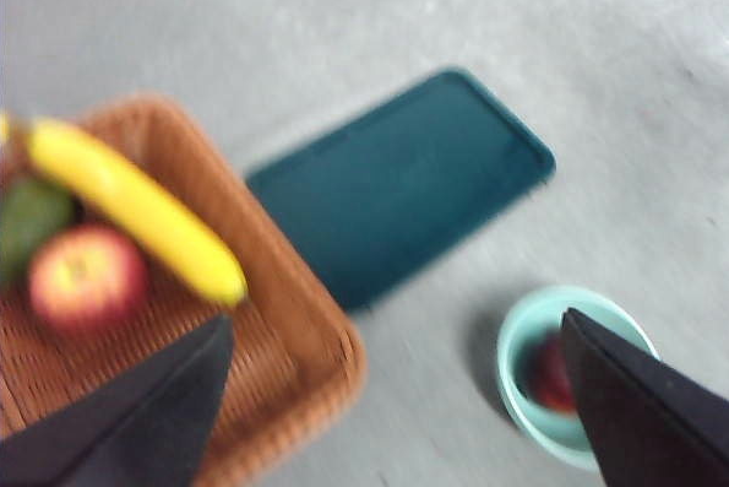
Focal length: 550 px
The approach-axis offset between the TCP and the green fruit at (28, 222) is 242 millimetres.
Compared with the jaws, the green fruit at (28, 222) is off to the left.
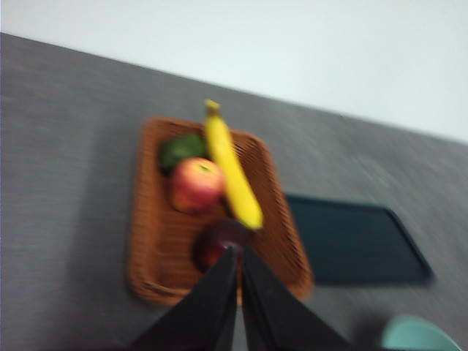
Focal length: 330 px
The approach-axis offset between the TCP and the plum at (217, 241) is 200 millimetres.
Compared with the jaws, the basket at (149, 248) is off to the left.
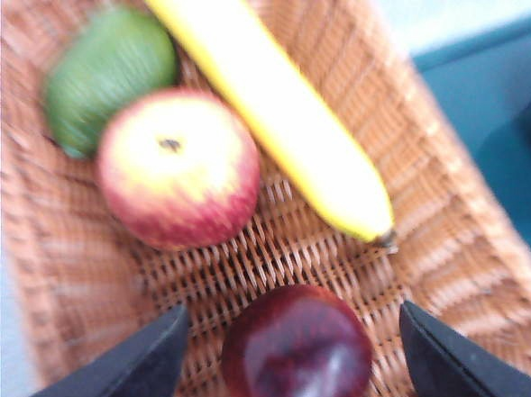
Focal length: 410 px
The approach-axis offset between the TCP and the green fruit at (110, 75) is 103 millimetres.
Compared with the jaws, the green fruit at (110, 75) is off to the left.
